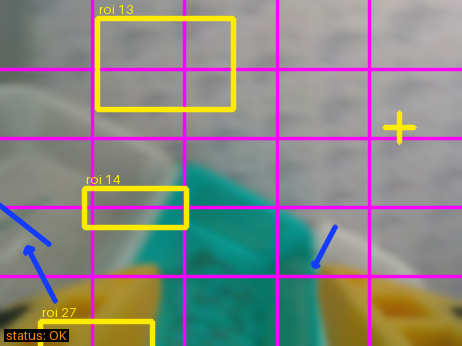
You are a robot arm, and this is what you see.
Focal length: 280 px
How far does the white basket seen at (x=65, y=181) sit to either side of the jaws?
left by 0.271 m
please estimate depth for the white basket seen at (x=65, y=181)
0.441 m
